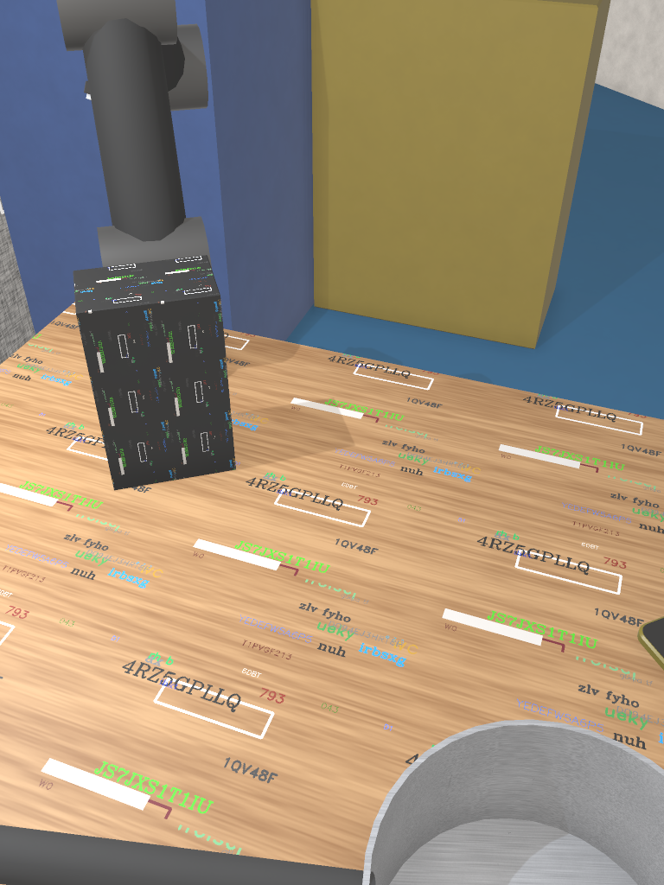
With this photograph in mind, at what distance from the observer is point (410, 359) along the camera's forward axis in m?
1.963

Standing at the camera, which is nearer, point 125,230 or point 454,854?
point 454,854

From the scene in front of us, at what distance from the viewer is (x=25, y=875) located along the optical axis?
349 millimetres

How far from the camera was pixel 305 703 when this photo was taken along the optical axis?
54.4 cm

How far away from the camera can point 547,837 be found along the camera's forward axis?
0.474 m

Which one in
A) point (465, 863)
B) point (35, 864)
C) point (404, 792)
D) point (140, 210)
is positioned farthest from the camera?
point (140, 210)

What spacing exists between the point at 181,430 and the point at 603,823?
408mm

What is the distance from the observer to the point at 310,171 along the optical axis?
6.311 feet

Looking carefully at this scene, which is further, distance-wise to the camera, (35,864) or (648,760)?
(648,760)

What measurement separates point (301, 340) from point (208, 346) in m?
1.398

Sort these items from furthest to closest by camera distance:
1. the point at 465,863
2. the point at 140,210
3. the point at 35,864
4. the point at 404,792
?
the point at 140,210 > the point at 465,863 > the point at 404,792 > the point at 35,864

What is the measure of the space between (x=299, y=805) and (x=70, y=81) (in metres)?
1.385

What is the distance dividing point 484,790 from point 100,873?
21.0cm

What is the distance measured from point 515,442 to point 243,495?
0.245 meters

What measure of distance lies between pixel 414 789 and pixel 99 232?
1.765ft

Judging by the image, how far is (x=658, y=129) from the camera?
3.151m

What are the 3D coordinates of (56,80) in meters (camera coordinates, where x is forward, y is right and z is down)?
(1.503, -0.488, -0.641)

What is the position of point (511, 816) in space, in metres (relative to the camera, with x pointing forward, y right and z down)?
(0.481, 0.102, 0.212)

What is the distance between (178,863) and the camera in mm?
359

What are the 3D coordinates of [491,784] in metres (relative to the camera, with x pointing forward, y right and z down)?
(0.459, 0.086, 0.185)

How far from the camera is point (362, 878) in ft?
1.213

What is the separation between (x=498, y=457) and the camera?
73.3cm
